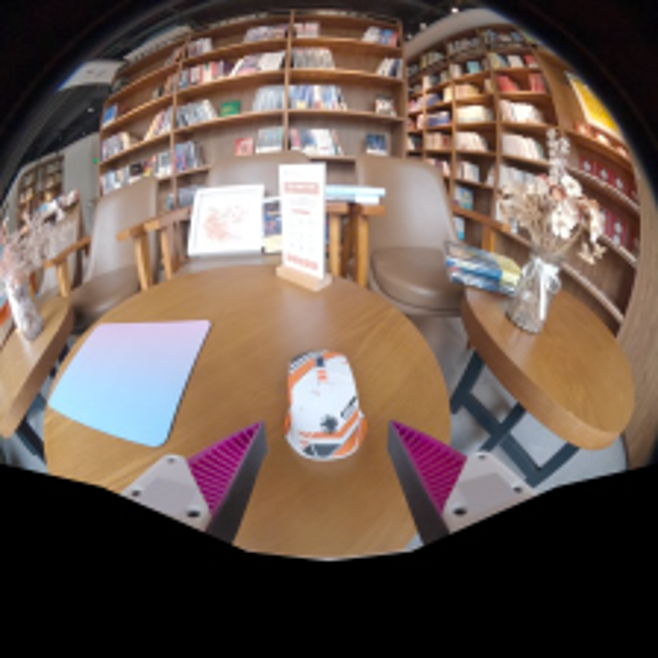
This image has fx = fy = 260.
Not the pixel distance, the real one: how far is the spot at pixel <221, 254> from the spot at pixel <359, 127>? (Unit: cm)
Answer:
Roughly 164.8 centimetres.
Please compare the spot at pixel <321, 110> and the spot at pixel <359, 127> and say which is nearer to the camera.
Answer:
Going with the spot at pixel <321, 110>.
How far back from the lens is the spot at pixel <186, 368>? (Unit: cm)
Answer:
I'd estimate 27.2 centimetres.
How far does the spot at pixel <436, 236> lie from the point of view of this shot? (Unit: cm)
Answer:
Around 101.1 centimetres.
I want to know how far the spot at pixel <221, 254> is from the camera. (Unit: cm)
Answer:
The camera is 86.3 centimetres from the spot at pixel <221, 254>.
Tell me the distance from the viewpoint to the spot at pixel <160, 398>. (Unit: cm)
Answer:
Approximately 23.2 centimetres.
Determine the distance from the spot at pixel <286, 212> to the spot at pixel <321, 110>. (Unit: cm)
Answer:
Close to 156.0 centimetres.
